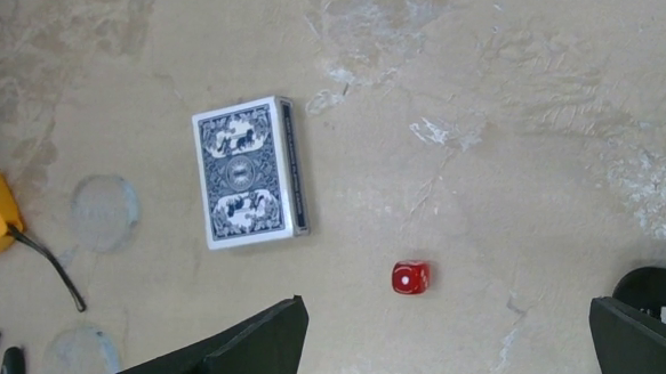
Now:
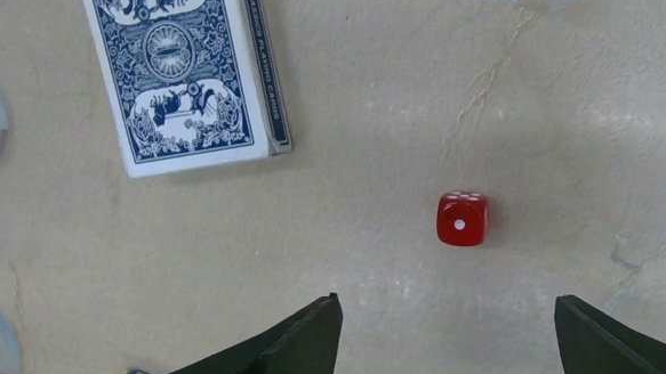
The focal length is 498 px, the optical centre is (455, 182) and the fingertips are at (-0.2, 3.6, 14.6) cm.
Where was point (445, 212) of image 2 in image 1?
[397, 272]
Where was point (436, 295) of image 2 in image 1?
[396, 332]
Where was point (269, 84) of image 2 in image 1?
[296, 193]
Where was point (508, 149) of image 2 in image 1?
[440, 234]
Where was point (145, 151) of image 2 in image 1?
[220, 232]
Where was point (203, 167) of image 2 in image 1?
[254, 243]
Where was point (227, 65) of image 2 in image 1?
[273, 181]
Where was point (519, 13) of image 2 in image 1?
[445, 150]
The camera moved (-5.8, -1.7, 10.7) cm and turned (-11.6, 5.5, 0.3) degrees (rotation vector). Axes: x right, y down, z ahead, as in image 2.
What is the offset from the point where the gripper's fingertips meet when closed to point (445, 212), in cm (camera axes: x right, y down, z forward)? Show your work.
Same point in image 1: (397, 272)
Lens distortion: small
Corrected for the turn = (397, 272) rotated by (11.6, -5.5, -0.3) degrees = (349, 171)
Parallax in x = 349 - 445 = -96 px
Pixels from centre = 349 - 455 = -106 px
Depth = (focal length * move right - pixels from centre * move ahead) / parallax = (498 * (-5.8) - (-106) * 10.7) / (-96) = (-2888.4 - (-1134.2)) / (-96) = -1754.2 / (-96) = 18.3 cm
Right of the camera = (x - centre x) * depth / focal length = (445 - 455) * 18.3 / 498 = -0.4 cm
Down from the camera = (y - centre y) * depth / focal length = (212 - 182) * 18.3 / 498 = 1.1 cm
Offset = (right, down, depth) - fingertips = (-0.4, 1.1, 18.3) - (-0.2, 3.6, 14.6) = (-0.2, -2.5, 3.7) cm
Would the fingertips close on that exact spot? no
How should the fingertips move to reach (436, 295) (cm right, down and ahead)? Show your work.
Same point in image 1: (396, 332)
Lens distortion: small
Corrected for the turn = (396, 332) rotated by (11.6, -5.5, -0.3) degrees = (350, 229)
Parallax in x = 350 - 436 = -86 px
Pixels from centre = 350 - 455 = -105 px
Depth = (focal length * move right - pixels from centre * move ahead) / parallax = (498 * (-5.8) - (-105) * 10.7) / (-86) = (-2888.4 - (-1123.5)) / (-86) = -1764.9 / (-86) = 20.5 cm
Right of the camera = (x - centre x) * depth / focal length = (436 - 455) * 20.5 / 498 = -0.8 cm
Down from the camera = (y - centre y) * depth / focal length = (295 - 182) * 20.5 / 498 = 4.7 cm
Offset = (right, down, depth) - fingertips = (-0.8, 4.7, 20.5) - (-0.2, 3.6, 14.6) = (-0.6, 1.1, 5.9) cm
Would the fingertips close on that exact spot? no
